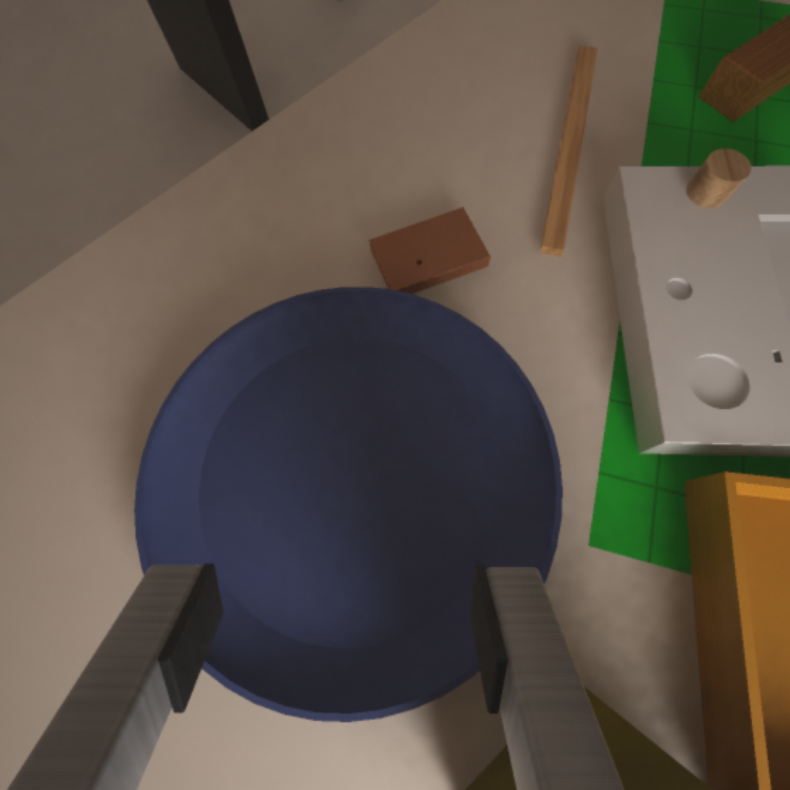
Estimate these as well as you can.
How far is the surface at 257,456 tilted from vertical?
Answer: 90°
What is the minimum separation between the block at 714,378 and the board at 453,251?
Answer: 8.6 cm
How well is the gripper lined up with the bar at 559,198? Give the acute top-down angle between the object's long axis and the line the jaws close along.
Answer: 76°
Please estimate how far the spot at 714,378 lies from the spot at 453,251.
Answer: 17.6 cm
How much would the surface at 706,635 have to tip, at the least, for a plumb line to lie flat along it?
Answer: 0°
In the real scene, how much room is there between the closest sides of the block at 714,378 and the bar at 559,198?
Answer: 2.3 cm
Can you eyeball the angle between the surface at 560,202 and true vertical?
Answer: 90°
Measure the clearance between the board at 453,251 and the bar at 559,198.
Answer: 3.9 cm
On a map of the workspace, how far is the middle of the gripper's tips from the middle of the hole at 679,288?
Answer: 24.1 cm
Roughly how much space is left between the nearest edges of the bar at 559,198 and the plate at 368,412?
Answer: 8.9 cm
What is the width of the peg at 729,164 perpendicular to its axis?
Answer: 2.6 cm
